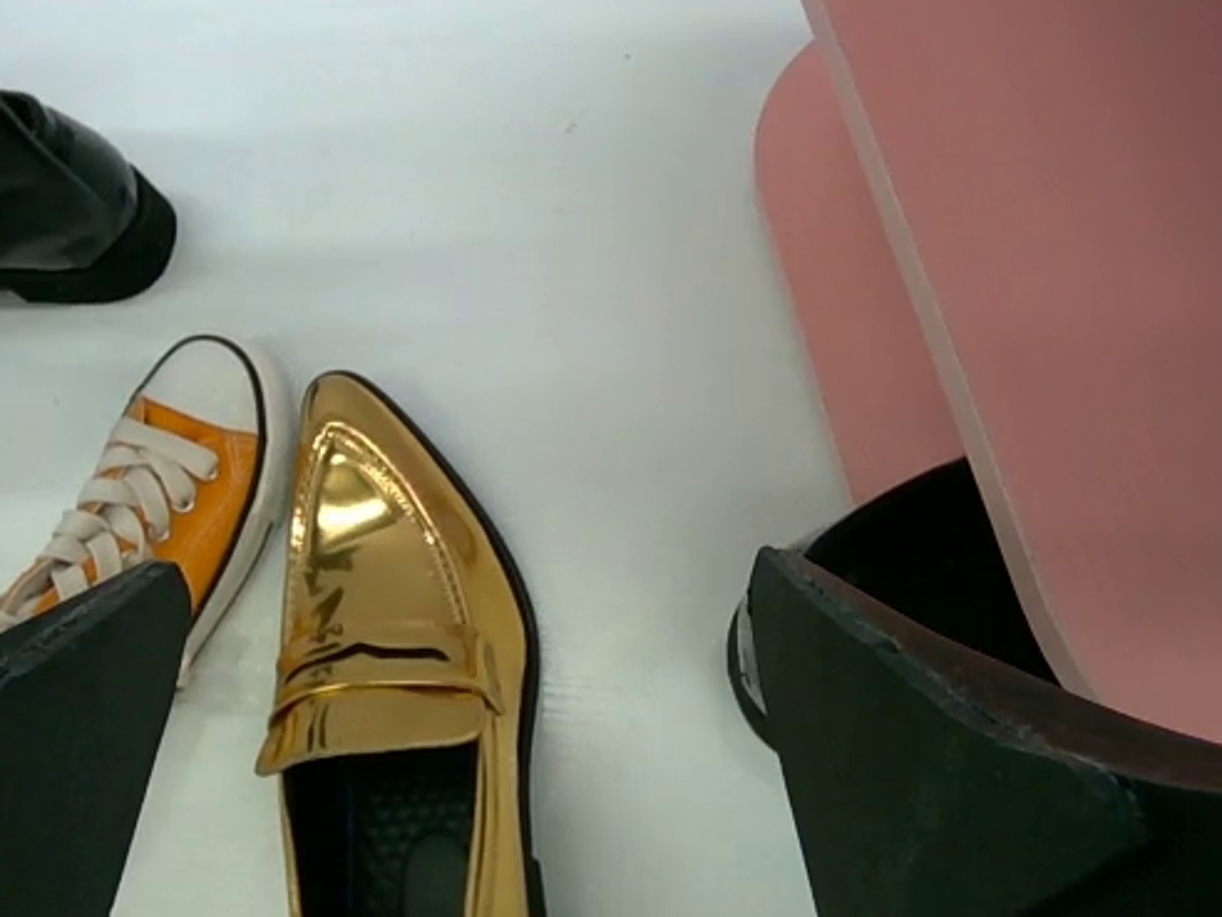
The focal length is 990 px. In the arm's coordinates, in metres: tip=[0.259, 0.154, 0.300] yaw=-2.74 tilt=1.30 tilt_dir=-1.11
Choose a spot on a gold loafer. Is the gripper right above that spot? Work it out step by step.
Gold loafer: pixel (408, 669)
Going straight down, the gripper lands at: (632, 772)
Gap right in the image ≈ -0.072 m
Gap up in the image ≈ 0.030 m
Image right, in the arm's axes = (cos(yaw), sin(yaw)) = (cos(-2.74), sin(-2.74)) = (-0.920, -0.391)
Image up, in the arm's axes = (-sin(yaw), cos(yaw)) = (0.391, -0.920)
Move = gap right × image right + gap up × image up = -0.072 × (-0.920, -0.391) + 0.030 × (0.391, -0.920) = (0.078, 0.001) m
Target = tip + move = (0.259, 0.154) + (0.078, 0.001) = (0.337, 0.155) m
Distance to move = √(0.078² + 0.001²) = 0.078 m
Lined up (within 0.02 m)? 0.078 ≥ 0.02, so no
